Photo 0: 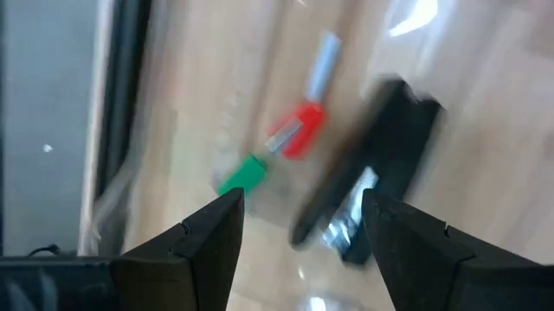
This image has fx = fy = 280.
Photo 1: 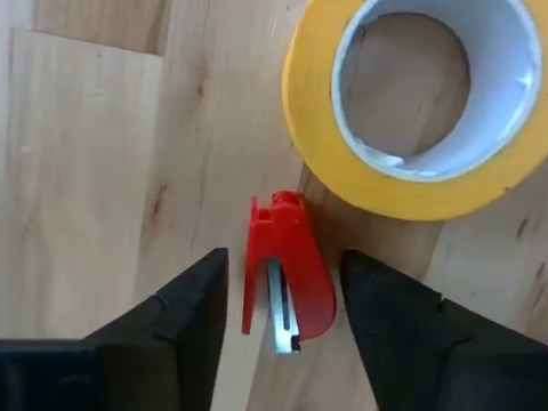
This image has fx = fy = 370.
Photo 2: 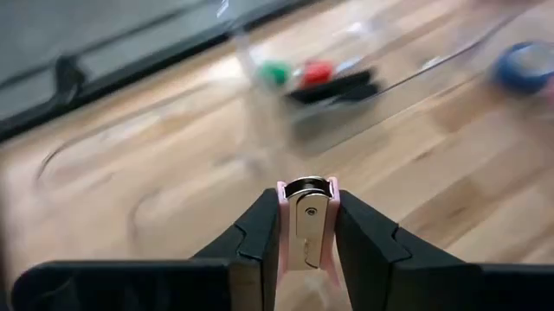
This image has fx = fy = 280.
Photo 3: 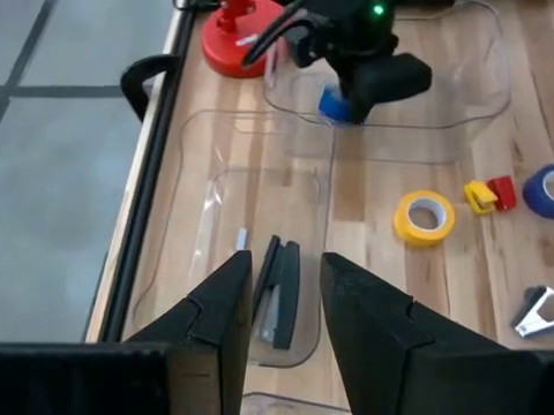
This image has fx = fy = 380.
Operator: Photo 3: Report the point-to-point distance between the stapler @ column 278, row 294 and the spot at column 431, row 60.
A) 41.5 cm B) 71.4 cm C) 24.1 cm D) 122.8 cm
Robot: A) 41.5 cm
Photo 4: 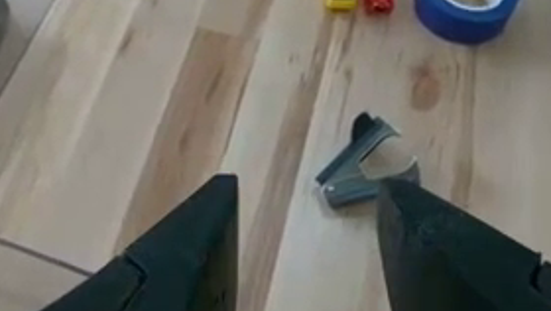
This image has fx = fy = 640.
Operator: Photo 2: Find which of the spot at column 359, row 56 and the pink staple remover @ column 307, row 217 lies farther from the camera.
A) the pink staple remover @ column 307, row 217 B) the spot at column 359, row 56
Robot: B) the spot at column 359, row 56
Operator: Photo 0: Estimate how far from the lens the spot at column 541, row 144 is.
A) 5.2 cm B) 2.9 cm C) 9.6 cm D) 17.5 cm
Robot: D) 17.5 cm
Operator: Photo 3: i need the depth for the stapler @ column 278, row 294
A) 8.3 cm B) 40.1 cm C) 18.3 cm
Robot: B) 40.1 cm
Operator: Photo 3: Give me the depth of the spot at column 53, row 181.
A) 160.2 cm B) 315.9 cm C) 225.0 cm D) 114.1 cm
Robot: A) 160.2 cm
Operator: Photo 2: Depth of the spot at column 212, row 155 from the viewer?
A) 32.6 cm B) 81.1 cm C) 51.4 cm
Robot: A) 32.6 cm
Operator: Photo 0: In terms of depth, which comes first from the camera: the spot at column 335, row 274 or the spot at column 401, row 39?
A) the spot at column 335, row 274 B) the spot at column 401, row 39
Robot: B) the spot at column 401, row 39
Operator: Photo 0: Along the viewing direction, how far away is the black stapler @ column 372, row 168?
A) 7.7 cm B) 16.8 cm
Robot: B) 16.8 cm
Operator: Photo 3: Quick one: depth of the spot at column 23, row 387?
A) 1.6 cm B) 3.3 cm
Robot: B) 3.3 cm
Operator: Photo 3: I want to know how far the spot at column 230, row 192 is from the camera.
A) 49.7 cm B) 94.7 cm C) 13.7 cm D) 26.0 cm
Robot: A) 49.7 cm
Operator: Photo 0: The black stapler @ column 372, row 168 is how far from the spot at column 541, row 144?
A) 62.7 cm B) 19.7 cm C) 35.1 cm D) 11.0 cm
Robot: D) 11.0 cm
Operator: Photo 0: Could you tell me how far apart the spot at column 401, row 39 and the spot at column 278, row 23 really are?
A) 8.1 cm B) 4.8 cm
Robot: A) 8.1 cm
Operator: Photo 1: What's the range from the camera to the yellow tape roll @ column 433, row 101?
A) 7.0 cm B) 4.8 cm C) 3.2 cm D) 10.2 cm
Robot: D) 10.2 cm
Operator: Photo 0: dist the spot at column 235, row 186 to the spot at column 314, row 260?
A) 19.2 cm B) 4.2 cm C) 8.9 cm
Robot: C) 8.9 cm
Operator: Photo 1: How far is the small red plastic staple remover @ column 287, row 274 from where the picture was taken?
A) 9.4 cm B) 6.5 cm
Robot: A) 9.4 cm
